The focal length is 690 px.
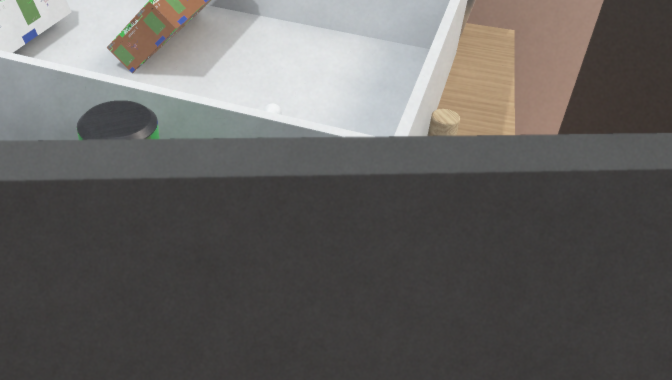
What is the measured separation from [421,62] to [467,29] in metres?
0.126

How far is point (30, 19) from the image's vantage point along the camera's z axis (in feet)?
2.465

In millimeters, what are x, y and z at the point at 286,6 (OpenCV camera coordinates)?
(-63, -233, 871)

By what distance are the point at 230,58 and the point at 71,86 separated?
290 millimetres

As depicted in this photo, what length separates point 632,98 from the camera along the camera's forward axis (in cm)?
109.2

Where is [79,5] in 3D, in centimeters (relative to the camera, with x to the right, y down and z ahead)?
(-33.2, -23.9, 87.4)

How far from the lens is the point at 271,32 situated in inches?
33.66

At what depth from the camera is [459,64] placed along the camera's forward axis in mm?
833

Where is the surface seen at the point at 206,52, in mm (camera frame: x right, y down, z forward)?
(-152, -162, 802)

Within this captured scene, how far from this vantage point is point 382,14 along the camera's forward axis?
2.762ft

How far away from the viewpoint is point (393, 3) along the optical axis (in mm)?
830

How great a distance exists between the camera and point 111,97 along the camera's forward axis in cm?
52.3

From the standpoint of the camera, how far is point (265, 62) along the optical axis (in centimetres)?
79.5

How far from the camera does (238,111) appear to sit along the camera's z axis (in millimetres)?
497
